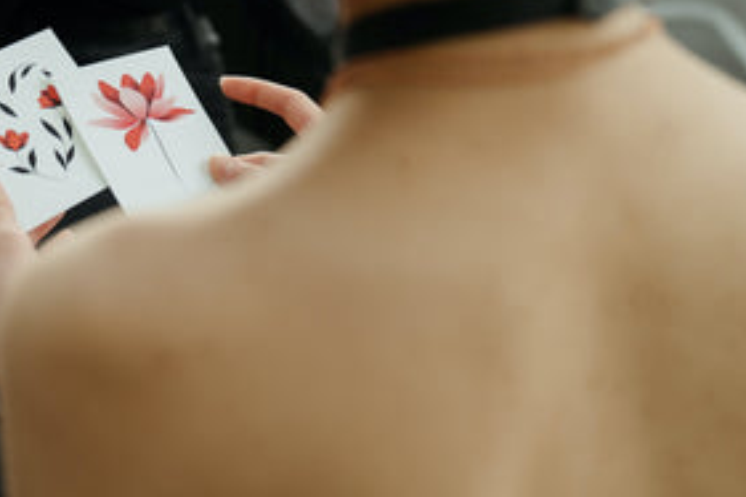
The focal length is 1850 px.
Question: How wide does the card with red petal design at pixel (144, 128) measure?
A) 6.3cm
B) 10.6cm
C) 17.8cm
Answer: A)

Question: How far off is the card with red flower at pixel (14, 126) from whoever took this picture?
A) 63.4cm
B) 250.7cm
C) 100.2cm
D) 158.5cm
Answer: C)

